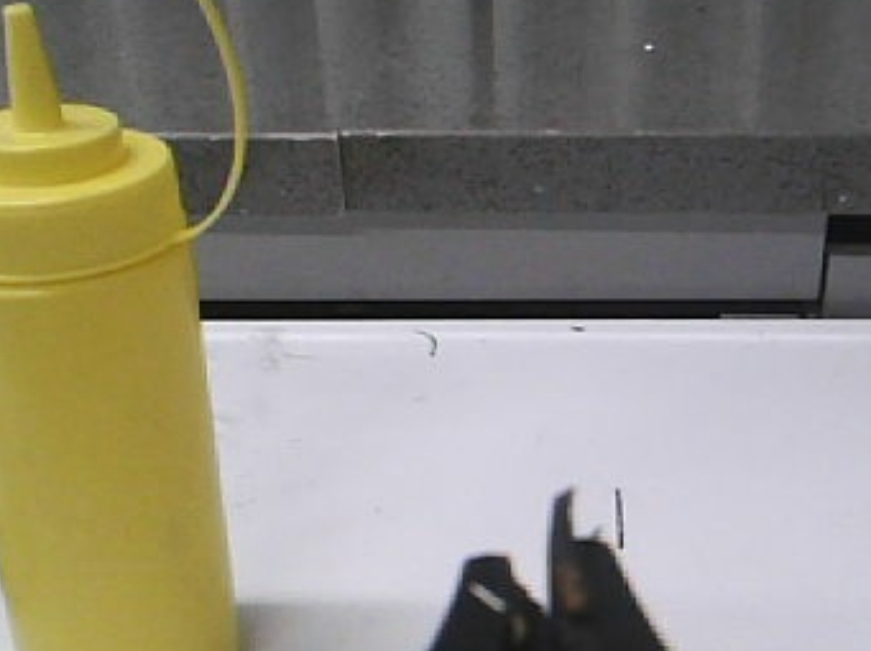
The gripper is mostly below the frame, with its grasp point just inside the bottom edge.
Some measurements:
How far across, left or right, is the bottle from the jaws? Report lengths in cm. 11 cm to the left
Tell me the distance from the viewpoint to the bottle. Report lengths in cm. approx. 30 cm
